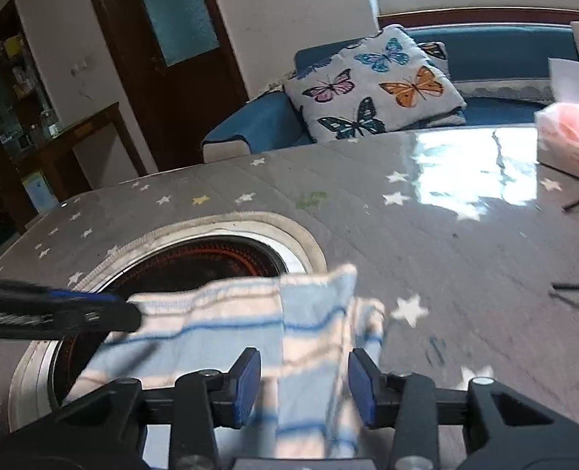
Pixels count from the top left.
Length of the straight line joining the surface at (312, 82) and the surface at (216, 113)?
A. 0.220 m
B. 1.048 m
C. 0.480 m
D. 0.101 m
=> B
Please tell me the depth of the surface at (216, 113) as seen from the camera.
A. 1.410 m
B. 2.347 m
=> B
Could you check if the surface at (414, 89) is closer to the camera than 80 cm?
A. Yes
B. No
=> B
